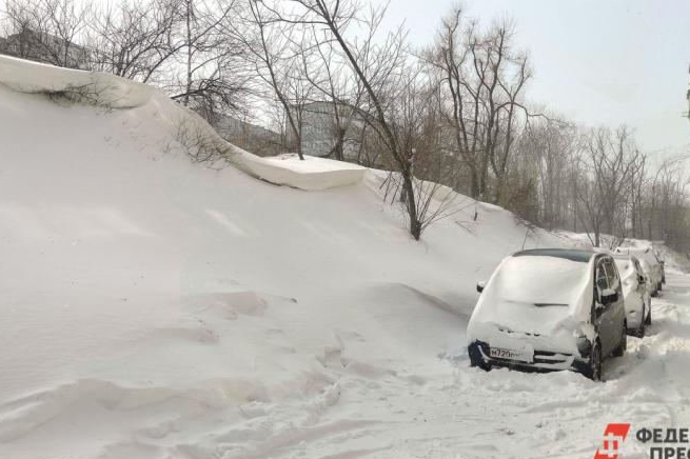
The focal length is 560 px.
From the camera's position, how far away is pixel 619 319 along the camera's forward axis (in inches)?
326

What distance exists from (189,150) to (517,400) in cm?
869

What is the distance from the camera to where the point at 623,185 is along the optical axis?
3930 cm

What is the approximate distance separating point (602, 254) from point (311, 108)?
735 inches

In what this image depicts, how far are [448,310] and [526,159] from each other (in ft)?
143

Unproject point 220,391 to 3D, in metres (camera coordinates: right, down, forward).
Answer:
(-1.13, 1.46, 4.98)

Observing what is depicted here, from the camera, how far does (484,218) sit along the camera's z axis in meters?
24.1

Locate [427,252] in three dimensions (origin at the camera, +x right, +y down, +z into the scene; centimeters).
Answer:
(209, 57, 1425)

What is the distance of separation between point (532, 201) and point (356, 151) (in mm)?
10060

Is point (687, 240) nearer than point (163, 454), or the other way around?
point (163, 454)

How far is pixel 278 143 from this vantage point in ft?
96.5

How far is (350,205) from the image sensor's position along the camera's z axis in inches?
581

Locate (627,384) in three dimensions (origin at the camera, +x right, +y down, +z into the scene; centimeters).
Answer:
(324, 179, 651)

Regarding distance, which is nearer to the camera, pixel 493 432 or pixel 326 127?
pixel 493 432

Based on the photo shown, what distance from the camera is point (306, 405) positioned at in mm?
5208

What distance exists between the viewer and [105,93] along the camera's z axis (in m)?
11.4

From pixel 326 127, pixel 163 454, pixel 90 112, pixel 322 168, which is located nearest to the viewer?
pixel 163 454

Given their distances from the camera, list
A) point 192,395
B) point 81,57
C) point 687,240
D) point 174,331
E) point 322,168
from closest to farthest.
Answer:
point 192,395 → point 174,331 → point 322,168 → point 81,57 → point 687,240

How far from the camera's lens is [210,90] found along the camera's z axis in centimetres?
1857

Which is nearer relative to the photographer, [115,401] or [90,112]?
[115,401]

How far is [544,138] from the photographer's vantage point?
62251mm

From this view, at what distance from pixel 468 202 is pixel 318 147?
12.1 metres

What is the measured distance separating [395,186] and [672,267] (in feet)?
141
